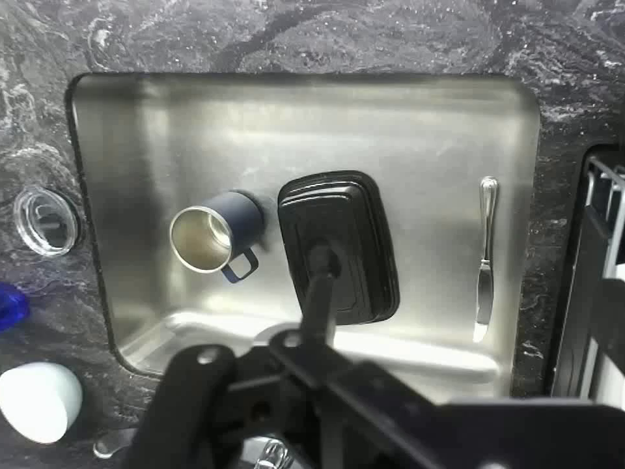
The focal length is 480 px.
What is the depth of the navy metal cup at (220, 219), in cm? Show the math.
Physical size ~ 11.8 cm
Opposite edges: (203, 272), (230, 191)
Size in pixels = sqrt((230 - 203)**2 + (272 - 191)**2) = 85 px
Depth = focal length * physical size / size in pixels = 480 * 11.8 / 85 = 66.6 cm
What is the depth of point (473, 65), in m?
0.42
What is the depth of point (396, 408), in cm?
8.5
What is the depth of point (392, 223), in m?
0.65
